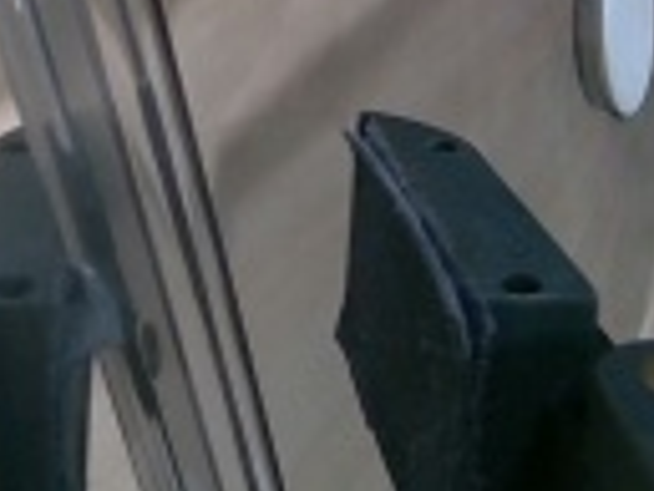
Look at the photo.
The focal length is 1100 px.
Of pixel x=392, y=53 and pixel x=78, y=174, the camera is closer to pixel x=78, y=174.
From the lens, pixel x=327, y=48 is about 16.5 centimetres away.
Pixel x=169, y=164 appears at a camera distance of 8.0 centimetres.
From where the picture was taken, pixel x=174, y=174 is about 8.0 centimetres away.
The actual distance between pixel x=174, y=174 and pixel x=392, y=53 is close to 10.5 centimetres.
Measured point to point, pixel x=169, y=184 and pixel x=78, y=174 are 0.7 centimetres apart.
